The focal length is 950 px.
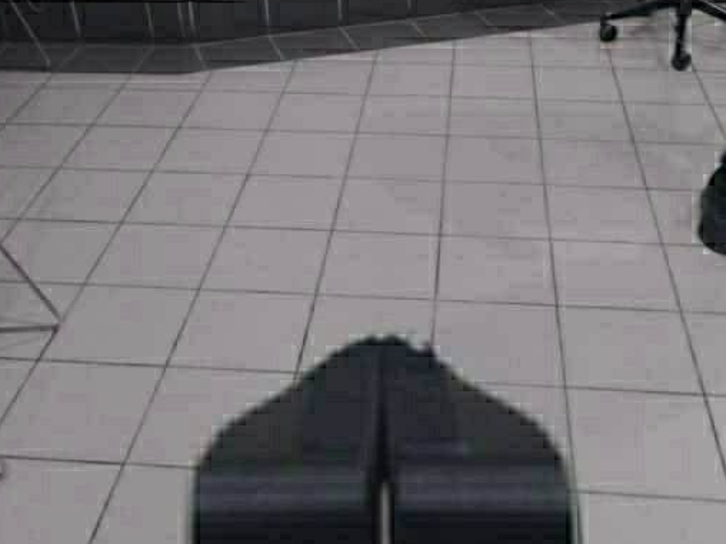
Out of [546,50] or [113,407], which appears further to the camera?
[546,50]

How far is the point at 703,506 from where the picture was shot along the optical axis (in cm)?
155.7

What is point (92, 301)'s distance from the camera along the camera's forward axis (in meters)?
2.102

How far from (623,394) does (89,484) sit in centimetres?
99.8

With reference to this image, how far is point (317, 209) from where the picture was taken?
2.371 m

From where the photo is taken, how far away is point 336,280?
212.8 centimetres

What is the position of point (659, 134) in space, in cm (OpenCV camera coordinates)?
(82.2, -38.2, 262.6)

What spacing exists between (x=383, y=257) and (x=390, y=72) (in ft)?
3.355

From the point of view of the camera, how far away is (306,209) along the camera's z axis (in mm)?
2373

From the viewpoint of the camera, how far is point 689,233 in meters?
2.226

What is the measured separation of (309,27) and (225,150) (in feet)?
2.787

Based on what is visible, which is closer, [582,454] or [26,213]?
[582,454]

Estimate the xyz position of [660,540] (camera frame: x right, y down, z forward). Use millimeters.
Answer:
(485, 438, 1504)

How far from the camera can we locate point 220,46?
321.9 cm

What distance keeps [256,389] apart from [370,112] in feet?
3.933

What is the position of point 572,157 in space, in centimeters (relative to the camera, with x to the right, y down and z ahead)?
(55.9, -30.6, 253.7)

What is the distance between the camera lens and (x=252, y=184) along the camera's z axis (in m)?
2.480

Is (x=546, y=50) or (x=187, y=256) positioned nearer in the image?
(x=187, y=256)

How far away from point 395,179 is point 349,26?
3.446 ft

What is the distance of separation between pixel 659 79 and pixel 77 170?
5.696 ft

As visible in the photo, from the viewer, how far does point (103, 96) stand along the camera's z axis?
9.664ft
